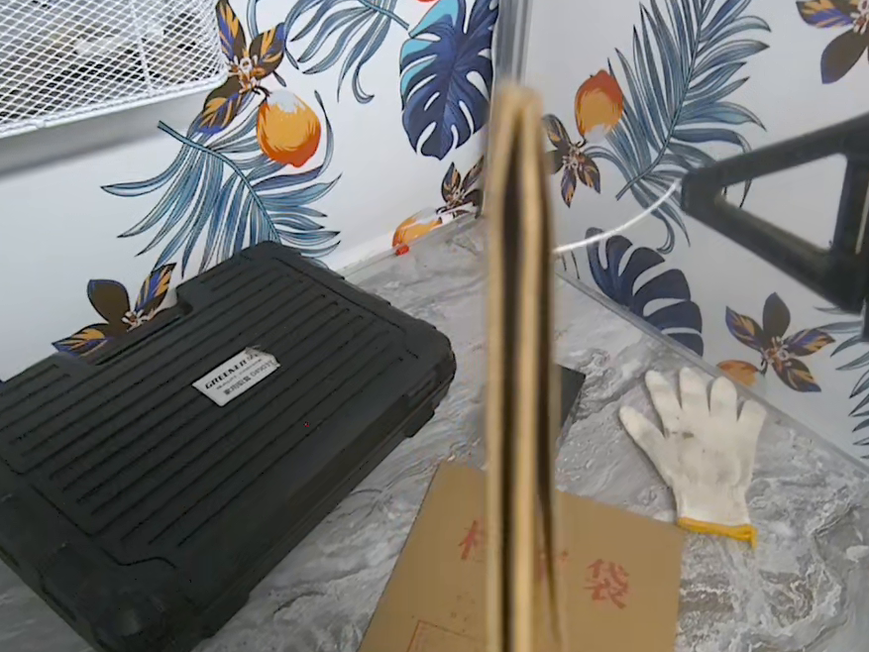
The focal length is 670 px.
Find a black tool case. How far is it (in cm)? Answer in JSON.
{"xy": [153, 462], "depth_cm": 51.3}
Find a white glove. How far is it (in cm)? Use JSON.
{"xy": [701, 453], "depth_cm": 68.7}
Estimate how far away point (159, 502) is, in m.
0.49
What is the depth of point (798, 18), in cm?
63.8
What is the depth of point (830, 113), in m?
0.65
